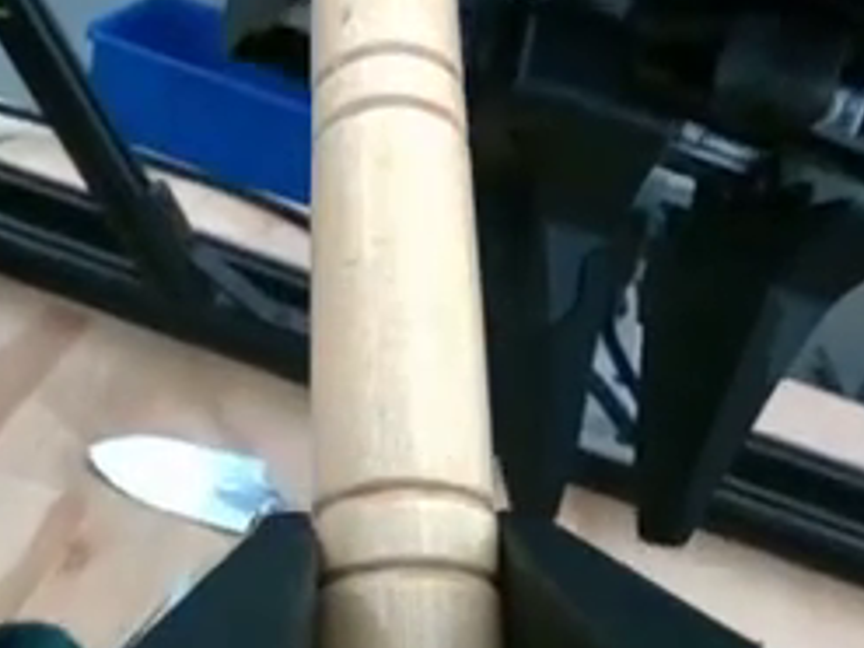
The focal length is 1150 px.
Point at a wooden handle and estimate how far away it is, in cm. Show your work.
Position in the image: (404, 432)
Opposite edges: (311, 358), (482, 353)
Span in the image = √((482 - 311)² + (358 - 353)²) = 171 px
Real span ≈ 1.6 cm
Depth = focal length · real span / span in the image = 1150 · 1.6 / 171 = 10.8 cm
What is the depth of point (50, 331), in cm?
50.5
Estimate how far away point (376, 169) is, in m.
0.118
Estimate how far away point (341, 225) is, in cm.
11.7
